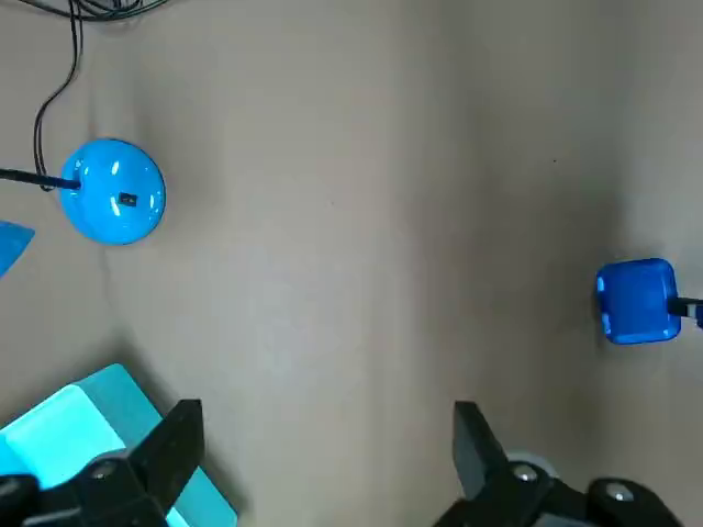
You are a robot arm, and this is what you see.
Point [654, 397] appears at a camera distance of 61 cm.
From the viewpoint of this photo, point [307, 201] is 58 cm away.
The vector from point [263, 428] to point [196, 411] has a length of 53 cm.
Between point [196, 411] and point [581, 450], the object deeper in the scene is point [581, 450].
